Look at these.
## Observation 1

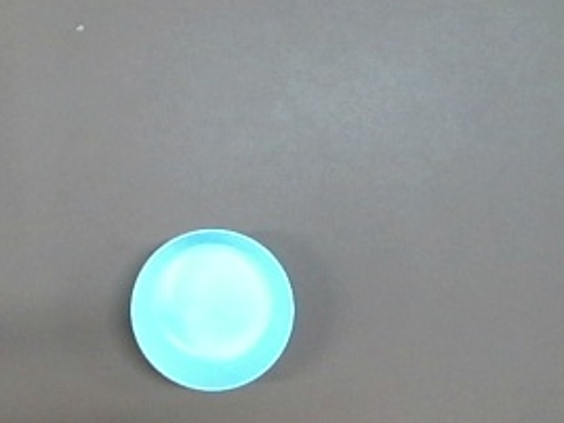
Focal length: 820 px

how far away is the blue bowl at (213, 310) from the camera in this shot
About 63.0 cm
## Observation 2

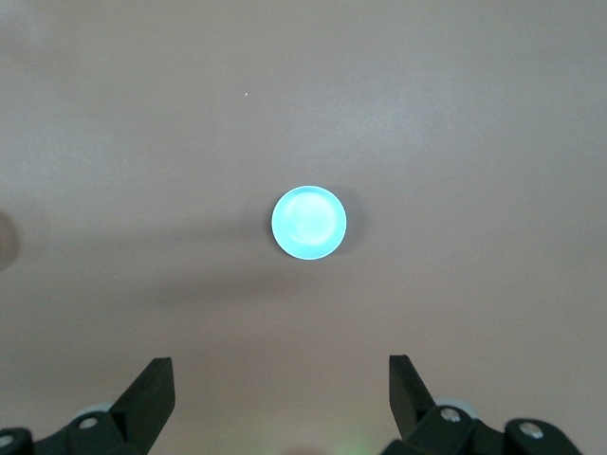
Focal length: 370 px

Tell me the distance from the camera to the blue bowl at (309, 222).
About 62.6 cm
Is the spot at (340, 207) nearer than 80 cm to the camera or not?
Yep
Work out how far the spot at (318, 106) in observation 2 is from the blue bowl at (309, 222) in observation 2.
About 19.1 cm
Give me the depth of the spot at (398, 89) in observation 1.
About 63.9 cm
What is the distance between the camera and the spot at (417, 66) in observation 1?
About 64.0 cm
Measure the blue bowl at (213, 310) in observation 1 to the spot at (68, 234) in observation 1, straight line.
About 12.8 cm
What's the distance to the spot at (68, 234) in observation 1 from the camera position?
About 62.4 cm
